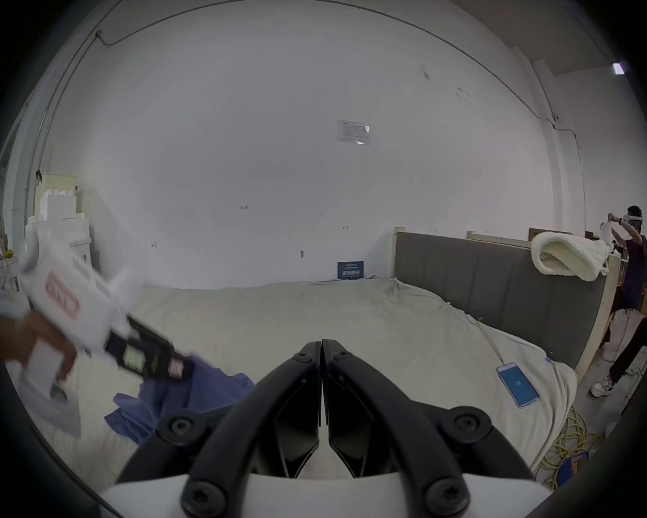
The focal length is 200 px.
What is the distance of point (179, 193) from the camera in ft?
3.204

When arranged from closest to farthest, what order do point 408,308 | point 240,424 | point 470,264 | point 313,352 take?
point 240,424, point 313,352, point 470,264, point 408,308

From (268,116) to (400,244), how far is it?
1.138 meters

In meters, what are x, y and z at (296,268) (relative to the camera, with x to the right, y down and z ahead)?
(-0.164, 0.056, 1.210)

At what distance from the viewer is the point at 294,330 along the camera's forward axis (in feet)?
2.120

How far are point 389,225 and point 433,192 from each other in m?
0.475

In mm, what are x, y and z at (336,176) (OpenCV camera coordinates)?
(77, -505, 1165)

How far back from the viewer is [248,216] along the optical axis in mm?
1098

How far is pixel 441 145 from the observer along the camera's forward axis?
126.8 centimetres

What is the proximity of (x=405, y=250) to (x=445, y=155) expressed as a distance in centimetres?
95.8

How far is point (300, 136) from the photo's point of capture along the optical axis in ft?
3.526

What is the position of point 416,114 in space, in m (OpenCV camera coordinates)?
(0.715, -1.112, 1.185)

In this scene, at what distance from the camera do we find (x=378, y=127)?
1.156 metres

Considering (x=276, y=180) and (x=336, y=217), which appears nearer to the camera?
(x=276, y=180)

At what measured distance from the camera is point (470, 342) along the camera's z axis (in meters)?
0.477

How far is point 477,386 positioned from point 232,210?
1306mm

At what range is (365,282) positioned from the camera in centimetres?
113.4

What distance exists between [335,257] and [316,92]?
1.116 metres

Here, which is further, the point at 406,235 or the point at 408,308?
the point at 406,235

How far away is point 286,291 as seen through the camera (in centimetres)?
103.3

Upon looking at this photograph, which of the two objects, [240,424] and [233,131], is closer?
[240,424]

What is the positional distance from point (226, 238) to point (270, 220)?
282 millimetres

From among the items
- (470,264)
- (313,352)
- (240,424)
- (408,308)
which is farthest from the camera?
(408,308)
